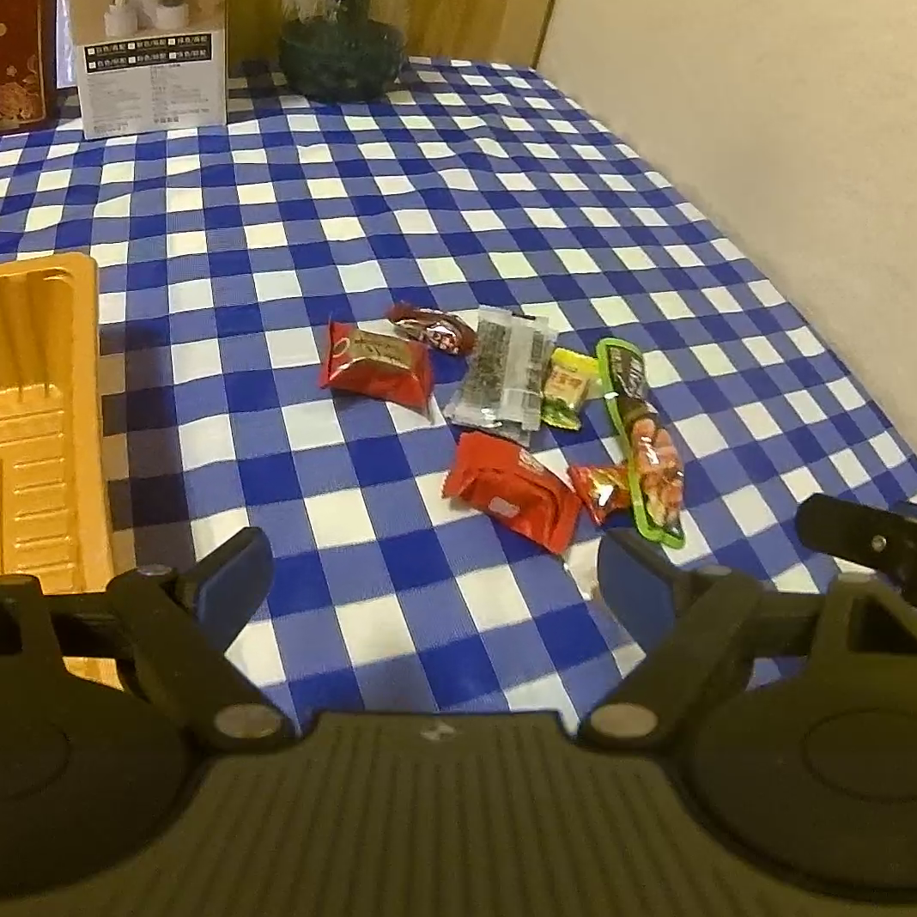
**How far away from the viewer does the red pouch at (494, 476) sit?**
0.290 metres

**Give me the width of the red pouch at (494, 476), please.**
0.034 metres

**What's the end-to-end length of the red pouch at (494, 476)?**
0.066 metres

